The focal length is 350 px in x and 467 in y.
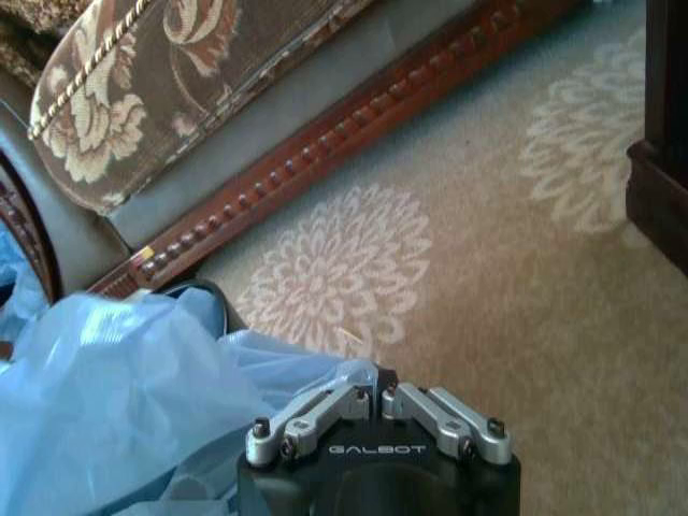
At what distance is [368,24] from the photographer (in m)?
0.608

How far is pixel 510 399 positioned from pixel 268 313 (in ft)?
1.497

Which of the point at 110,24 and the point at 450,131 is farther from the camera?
the point at 450,131

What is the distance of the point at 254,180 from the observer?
72.0 centimetres

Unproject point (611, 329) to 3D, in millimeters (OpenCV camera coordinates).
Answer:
(272, 50, 357)

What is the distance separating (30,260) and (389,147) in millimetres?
832

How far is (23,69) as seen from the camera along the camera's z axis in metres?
0.665

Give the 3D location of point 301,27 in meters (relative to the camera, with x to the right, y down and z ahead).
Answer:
(-0.070, -0.273, 0.535)

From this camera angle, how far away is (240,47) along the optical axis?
54.4 cm

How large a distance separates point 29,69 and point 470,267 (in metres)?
0.856

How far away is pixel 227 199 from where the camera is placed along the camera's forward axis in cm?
73.7

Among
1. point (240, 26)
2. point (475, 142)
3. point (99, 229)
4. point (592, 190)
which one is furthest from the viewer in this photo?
point (99, 229)

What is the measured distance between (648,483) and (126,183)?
2.556 feet

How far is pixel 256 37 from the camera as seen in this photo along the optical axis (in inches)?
21.18

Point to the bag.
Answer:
[129,399]

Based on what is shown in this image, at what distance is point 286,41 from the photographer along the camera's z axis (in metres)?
0.543

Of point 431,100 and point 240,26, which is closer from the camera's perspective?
point 240,26

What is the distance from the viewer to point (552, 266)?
433 millimetres
